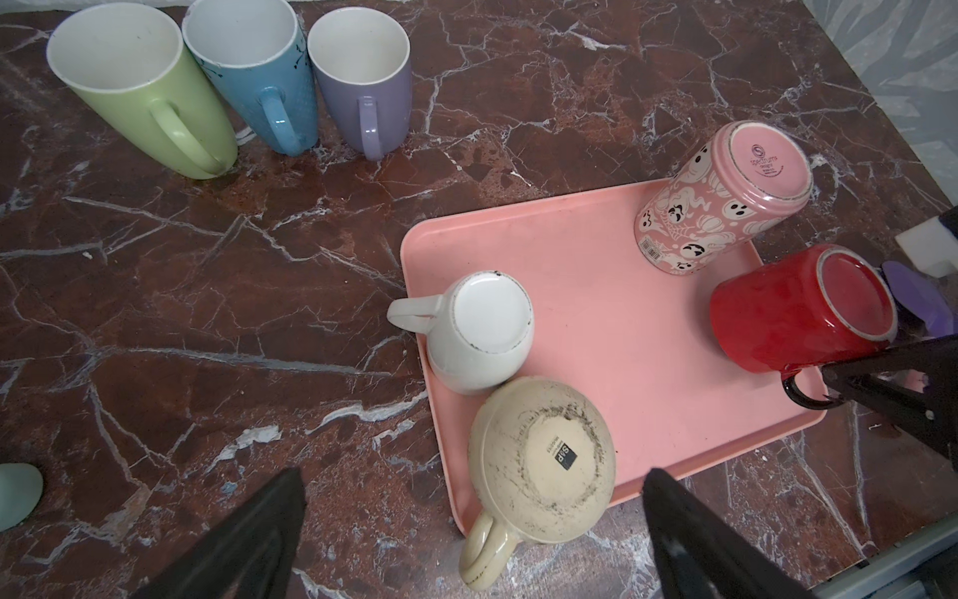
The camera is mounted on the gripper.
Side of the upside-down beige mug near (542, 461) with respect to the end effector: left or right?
right
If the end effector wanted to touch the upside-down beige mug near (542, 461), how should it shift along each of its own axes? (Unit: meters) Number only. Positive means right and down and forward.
[0.039, 0.084, 0.075]
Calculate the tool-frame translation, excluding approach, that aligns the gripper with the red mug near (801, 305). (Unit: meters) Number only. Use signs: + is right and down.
[0.241, 0.029]
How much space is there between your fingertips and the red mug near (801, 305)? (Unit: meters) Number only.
0.289
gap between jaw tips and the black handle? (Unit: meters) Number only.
0.343
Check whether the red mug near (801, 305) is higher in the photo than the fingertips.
yes
